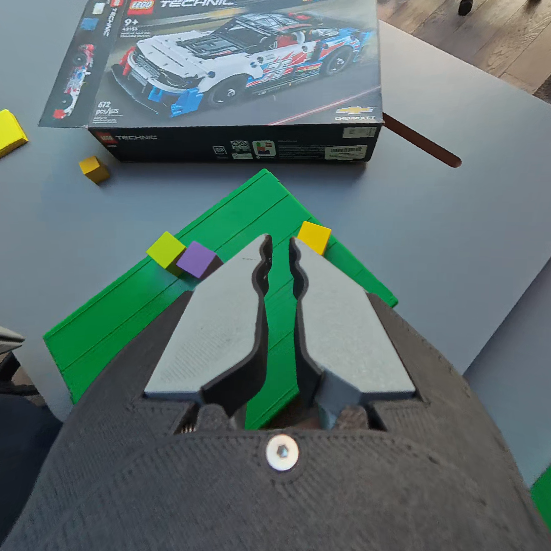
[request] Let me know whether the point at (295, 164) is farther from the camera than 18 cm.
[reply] yes
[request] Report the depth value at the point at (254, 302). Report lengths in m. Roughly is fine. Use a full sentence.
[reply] From where the picture was taken, the point at (254, 302) is about 0.09 m away.
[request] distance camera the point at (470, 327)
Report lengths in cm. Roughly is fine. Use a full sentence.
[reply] From where the picture was taken, the point at (470, 327) is about 31 cm away.
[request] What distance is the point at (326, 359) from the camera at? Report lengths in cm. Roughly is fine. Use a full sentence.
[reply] The camera is separated from the point at (326, 359) by 7 cm.
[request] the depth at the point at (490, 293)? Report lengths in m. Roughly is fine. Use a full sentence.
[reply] The distance from the camera to the point at (490, 293) is 0.32 m.
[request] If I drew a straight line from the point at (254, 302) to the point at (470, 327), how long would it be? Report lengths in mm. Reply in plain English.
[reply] Straight-line distance, the point at (254, 302) to the point at (470, 327): 327 mm.
